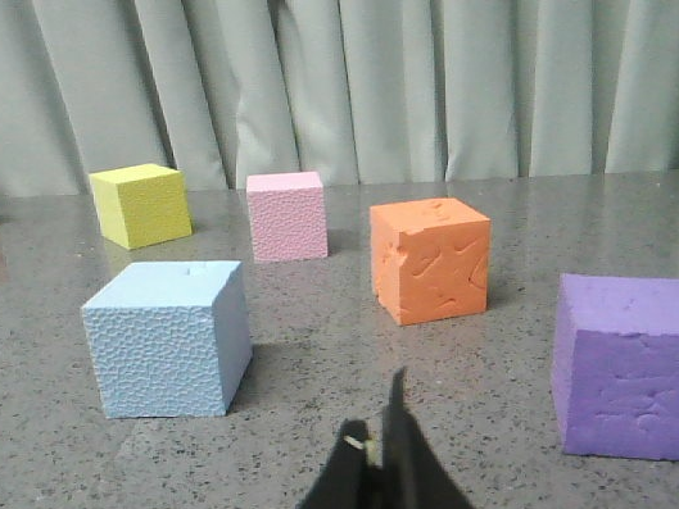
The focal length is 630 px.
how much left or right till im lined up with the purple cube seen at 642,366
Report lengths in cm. 10.2 right
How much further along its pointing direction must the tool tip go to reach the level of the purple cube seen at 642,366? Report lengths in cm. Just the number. 12.4
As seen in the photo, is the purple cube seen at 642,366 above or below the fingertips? above
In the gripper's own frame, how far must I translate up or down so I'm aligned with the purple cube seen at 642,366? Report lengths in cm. 4.3 down
